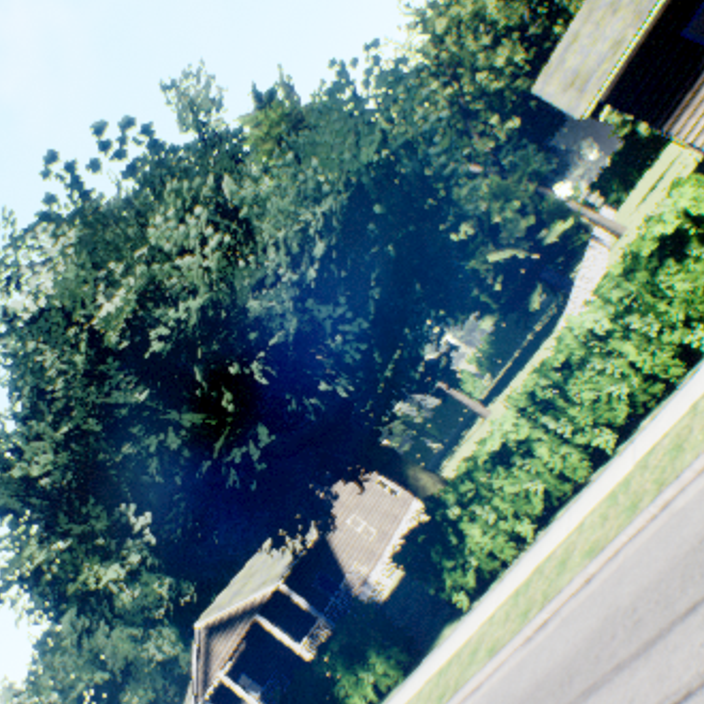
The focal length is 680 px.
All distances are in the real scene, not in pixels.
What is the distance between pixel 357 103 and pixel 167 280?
15.6 ft

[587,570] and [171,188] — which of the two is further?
[171,188]

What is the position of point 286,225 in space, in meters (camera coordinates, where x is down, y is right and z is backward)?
(-2.85, -1.59, -15.72)

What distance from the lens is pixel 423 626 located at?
1997cm

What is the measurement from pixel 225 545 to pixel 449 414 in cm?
2877

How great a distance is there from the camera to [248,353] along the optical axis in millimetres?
13163

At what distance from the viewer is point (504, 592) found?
14.2m

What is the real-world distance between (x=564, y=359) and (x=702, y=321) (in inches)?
89.6

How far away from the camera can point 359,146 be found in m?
13.0

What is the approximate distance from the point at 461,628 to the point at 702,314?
7833 mm

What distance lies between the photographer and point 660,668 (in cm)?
744

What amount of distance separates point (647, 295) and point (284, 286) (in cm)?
636

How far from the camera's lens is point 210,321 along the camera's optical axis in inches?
507

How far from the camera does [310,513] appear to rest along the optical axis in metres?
18.9

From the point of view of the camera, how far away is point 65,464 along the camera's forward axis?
14.0m

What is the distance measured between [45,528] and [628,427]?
1204 cm

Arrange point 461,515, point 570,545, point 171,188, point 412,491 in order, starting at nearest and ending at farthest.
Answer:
point 570,545 → point 171,188 → point 461,515 → point 412,491

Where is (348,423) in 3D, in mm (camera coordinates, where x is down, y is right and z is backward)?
(1803, -199, -17135)

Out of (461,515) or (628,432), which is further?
(461,515)

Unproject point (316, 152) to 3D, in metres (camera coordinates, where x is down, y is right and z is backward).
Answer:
(-3.66, -0.77, -13.05)

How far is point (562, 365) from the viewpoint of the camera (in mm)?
14239

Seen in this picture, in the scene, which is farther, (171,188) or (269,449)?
(269,449)

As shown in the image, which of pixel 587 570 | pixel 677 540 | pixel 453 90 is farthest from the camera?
pixel 453 90
